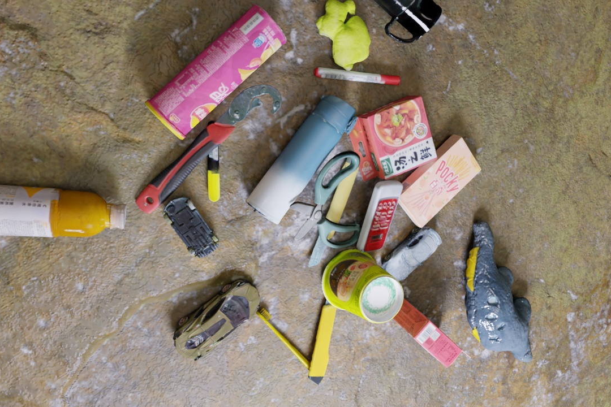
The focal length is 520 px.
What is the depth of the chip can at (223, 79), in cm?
74.2
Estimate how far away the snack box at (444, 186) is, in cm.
92.3
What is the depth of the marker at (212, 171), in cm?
79.8
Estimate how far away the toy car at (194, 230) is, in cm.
80.1
